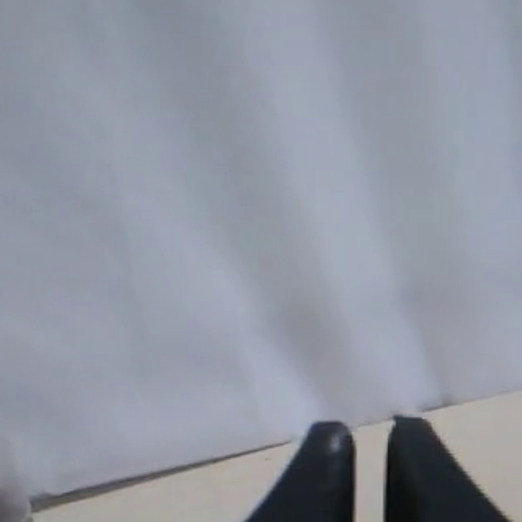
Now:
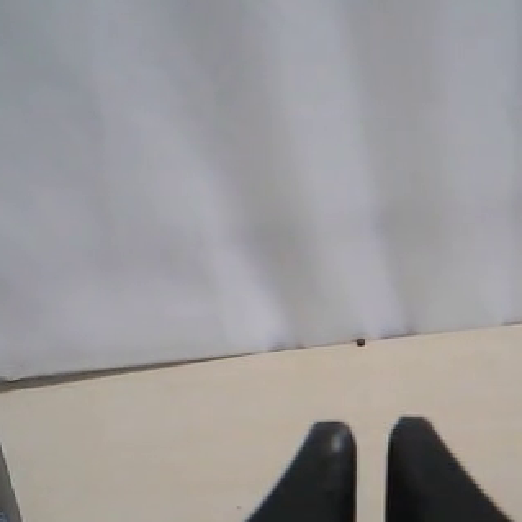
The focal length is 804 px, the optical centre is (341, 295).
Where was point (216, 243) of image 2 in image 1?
[245, 335]
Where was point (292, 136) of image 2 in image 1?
[307, 225]
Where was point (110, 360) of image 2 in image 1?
[153, 463]
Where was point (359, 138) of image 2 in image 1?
[372, 218]
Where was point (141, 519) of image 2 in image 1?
out of view
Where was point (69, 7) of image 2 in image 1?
[85, 130]
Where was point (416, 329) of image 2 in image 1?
[452, 399]
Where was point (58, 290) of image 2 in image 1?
[96, 399]
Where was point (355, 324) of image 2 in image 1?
[391, 400]
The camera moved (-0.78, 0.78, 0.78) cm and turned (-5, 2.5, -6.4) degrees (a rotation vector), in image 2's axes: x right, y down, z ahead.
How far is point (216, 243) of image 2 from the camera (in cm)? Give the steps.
In image 1: (245, 335)
Lens distortion: small
Corrected for the turn = (245, 335) rotated by (5, -2.5, 6.4) degrees = (209, 252)
Parallax in y = 252 - 243 = 9 px, too small to triangulate
Estimated depth: about 69.1 cm
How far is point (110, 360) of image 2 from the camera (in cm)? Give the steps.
In image 1: (153, 463)
Lens distortion: small
Corrected for the turn = (153, 463) rotated by (5, -2.5, 6.4) degrees = (105, 369)
Parallax in y = 369 - 360 = 9 px, too small to triangulate
Estimated depth: about 72.7 cm
